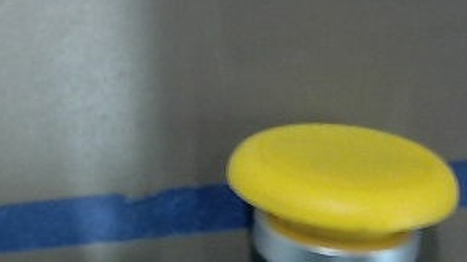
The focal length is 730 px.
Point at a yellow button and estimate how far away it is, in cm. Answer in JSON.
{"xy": [331, 179], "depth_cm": 13.0}
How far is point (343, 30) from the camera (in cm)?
15.3
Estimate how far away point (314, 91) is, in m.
0.156
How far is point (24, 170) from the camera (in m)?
0.158
